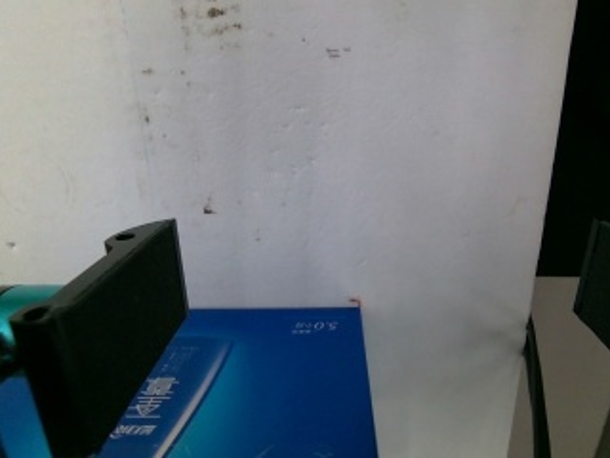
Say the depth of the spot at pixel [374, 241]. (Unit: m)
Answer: Roughly 0.313 m
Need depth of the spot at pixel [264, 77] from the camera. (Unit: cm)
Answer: Roughly 28.3 cm
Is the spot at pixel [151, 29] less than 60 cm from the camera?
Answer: Yes
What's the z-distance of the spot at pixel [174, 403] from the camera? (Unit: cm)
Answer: Roughly 24.1 cm
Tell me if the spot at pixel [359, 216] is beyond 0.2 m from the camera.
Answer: Yes
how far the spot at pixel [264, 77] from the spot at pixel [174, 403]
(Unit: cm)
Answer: Roughly 21.0 cm
